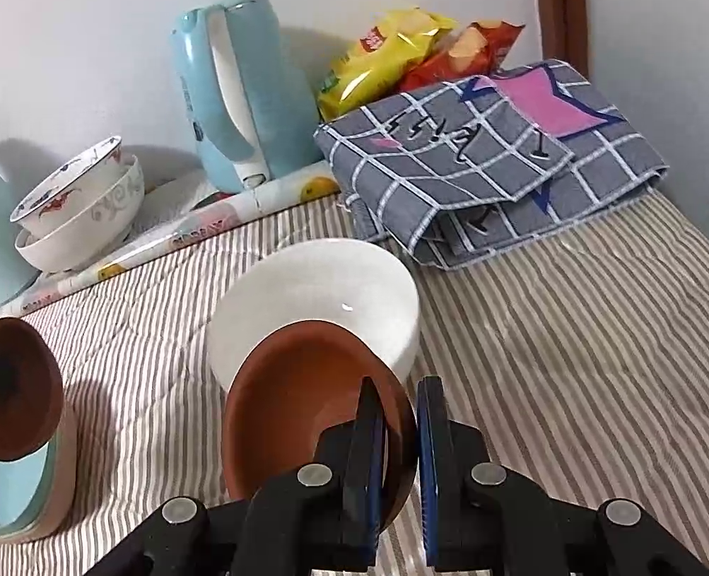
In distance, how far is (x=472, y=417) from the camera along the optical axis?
0.232m

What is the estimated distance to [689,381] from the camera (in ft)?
0.655

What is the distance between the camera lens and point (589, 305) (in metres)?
0.258

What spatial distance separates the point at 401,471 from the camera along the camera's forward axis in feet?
0.319

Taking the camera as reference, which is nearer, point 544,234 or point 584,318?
point 584,318

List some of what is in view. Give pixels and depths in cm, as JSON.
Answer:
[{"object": "white bowl", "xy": [321, 307], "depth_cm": 28.2}]

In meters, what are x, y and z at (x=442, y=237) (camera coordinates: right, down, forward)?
(0.066, -0.038, 0.322)

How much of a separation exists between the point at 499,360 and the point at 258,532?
21.5 centimetres

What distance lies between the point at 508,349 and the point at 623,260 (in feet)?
0.392

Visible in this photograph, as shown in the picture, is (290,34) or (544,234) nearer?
(544,234)

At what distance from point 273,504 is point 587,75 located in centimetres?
65.9

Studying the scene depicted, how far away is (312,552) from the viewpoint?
67 mm

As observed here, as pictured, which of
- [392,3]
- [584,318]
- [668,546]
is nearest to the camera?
[668,546]

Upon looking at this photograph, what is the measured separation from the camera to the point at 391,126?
14.29 inches

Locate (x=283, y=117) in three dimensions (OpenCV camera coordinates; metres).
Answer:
(-0.074, -0.171, 0.413)

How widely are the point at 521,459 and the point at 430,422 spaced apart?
0.477 ft

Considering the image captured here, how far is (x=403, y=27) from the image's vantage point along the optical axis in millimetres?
416

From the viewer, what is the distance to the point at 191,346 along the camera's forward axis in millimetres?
328
